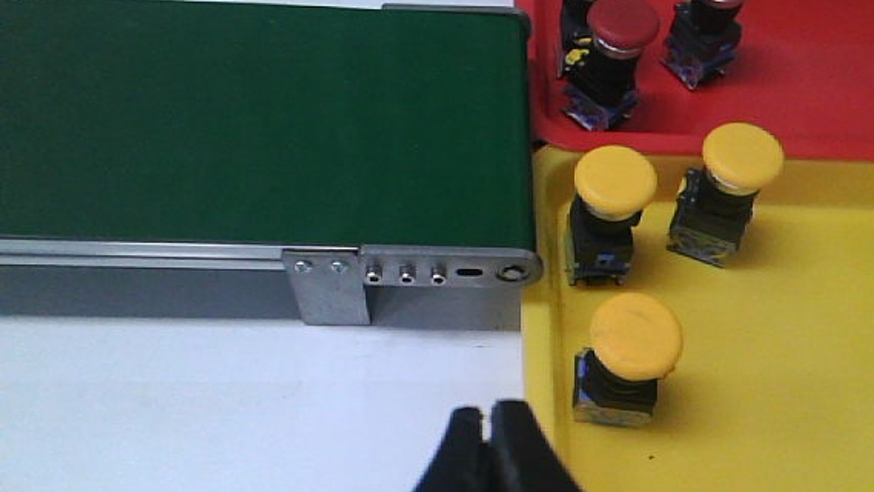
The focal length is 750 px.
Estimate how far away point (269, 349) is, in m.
0.374
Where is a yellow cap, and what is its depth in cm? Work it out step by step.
Pixel: (636, 335)
Opposite edges: (590, 337), (681, 337)
Apparent span = 681 - 590 = 91 px
Real span ≈ 3.6 cm
Depth = focal length * real span / apparent span = 750 * 3.6 / 91 = 29.7 cm
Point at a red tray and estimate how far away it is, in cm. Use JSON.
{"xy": [857, 66], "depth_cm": 49.3}
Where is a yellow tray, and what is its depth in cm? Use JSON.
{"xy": [801, 483], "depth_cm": 34.9}
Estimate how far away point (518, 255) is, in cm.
32.9
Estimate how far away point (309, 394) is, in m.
0.364
